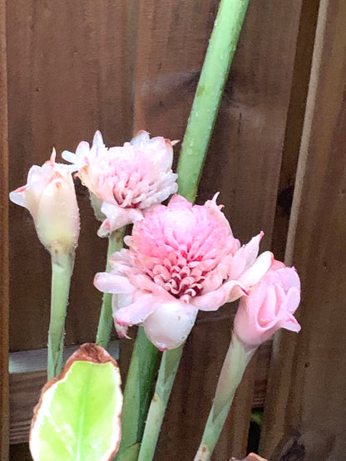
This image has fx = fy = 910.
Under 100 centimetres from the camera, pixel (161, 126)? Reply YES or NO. YES
